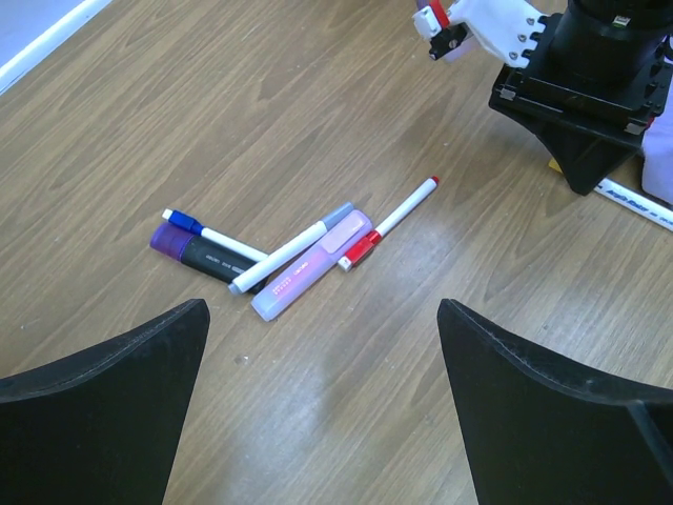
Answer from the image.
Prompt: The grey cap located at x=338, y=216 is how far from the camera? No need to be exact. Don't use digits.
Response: Thirty-five centimetres

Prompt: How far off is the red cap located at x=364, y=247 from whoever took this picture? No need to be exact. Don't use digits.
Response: Thirty-four centimetres

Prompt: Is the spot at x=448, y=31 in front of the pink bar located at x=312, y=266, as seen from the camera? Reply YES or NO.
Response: YES

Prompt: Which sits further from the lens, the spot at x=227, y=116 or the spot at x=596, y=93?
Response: The spot at x=227, y=116

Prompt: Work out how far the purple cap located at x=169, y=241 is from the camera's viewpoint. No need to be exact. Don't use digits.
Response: Thirty-five centimetres

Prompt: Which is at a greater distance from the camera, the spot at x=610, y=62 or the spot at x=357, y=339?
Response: The spot at x=357, y=339

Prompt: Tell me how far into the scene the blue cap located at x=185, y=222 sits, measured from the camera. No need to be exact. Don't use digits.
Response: Thirty-six centimetres

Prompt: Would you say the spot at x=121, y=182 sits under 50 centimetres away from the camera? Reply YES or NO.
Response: YES

